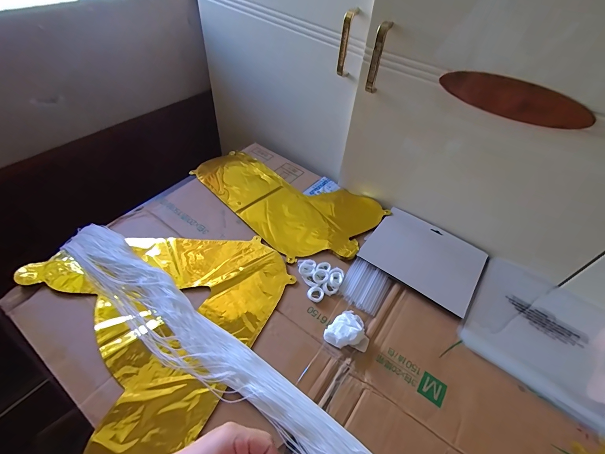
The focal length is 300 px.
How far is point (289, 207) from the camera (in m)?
0.63
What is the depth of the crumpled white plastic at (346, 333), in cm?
44.5
